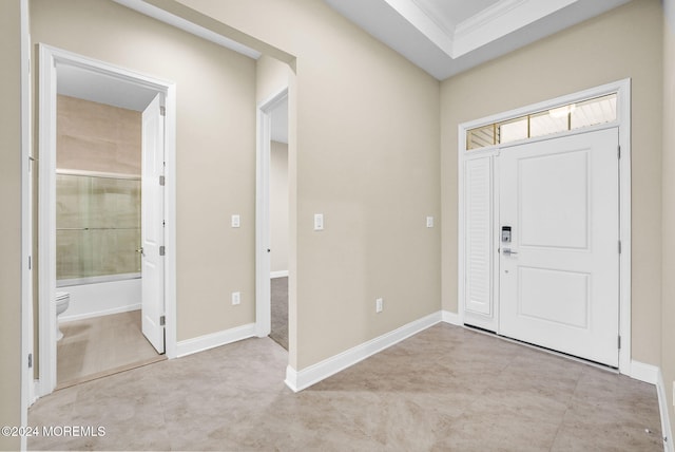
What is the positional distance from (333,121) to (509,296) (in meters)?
2.47

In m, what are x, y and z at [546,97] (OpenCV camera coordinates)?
(1.96, -1.20, 2.71)

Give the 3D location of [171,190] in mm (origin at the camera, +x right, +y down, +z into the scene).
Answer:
(-1520, -323, 2645)

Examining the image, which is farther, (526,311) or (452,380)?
(526,311)

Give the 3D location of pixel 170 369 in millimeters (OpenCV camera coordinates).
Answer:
(-1406, 1202, 2430)

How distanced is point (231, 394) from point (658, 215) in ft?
11.1

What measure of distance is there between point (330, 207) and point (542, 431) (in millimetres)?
1981

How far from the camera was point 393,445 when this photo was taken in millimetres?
1607

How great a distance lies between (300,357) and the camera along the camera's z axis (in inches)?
85.1

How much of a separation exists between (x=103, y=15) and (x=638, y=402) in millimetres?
4872

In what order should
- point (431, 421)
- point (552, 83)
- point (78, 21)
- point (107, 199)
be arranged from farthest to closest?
1. point (107, 199)
2. point (552, 83)
3. point (78, 21)
4. point (431, 421)

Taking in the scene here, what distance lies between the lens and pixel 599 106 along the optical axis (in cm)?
247

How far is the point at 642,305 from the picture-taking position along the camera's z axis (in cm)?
221

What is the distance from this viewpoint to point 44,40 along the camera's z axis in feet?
6.86

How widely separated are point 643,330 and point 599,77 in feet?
6.72

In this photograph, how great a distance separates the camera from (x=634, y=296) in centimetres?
225

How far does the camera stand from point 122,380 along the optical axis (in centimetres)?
224

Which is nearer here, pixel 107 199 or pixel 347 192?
pixel 347 192

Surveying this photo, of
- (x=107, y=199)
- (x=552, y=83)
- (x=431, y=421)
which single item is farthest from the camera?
(x=107, y=199)

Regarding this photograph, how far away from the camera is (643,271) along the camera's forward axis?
2211 mm

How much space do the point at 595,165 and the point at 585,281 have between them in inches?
39.1

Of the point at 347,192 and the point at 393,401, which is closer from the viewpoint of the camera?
the point at 393,401

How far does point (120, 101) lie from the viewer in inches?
163
